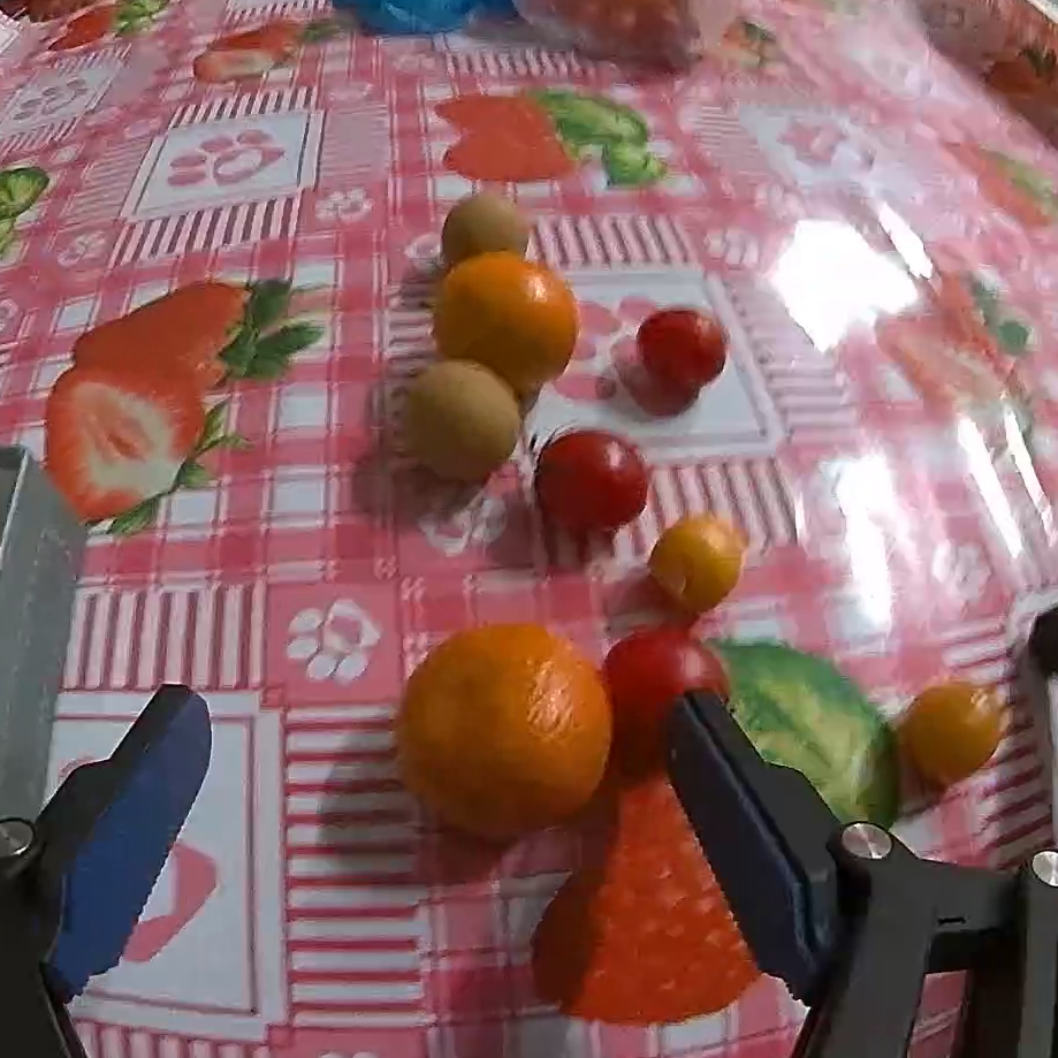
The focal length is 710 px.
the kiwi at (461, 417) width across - 1 inch
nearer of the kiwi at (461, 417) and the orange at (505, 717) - the orange
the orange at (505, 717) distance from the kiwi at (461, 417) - 3 inches
